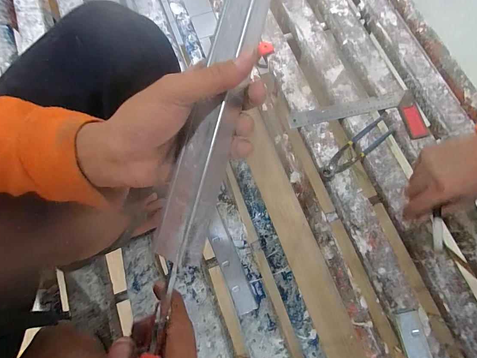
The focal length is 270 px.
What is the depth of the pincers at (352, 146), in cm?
60.3
